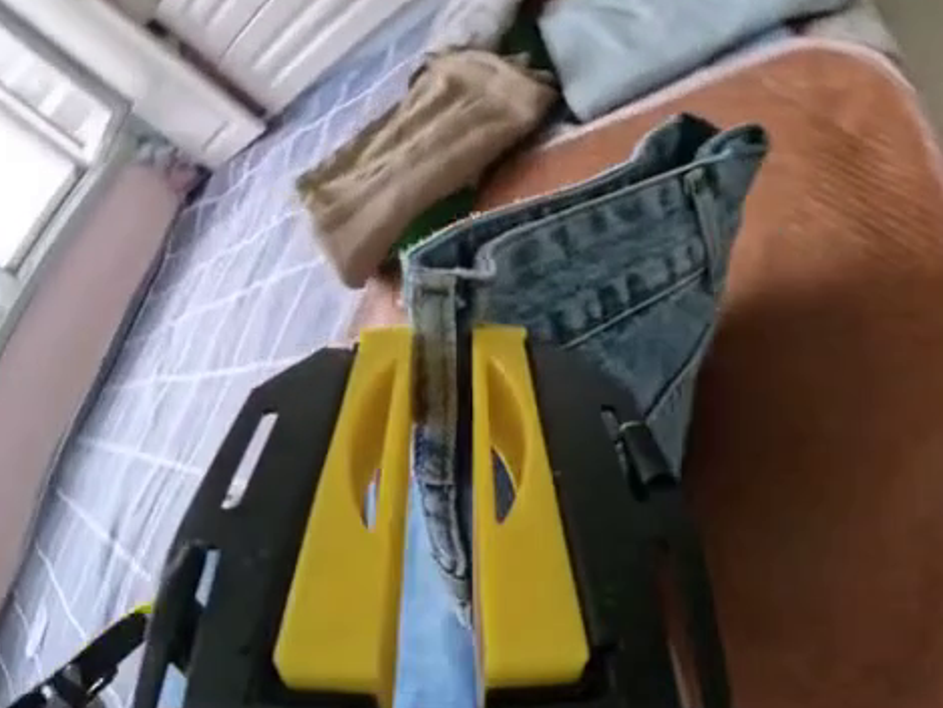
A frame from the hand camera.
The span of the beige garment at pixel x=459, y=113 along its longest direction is 362 mm.
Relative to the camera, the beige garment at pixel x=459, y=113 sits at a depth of 742 mm.
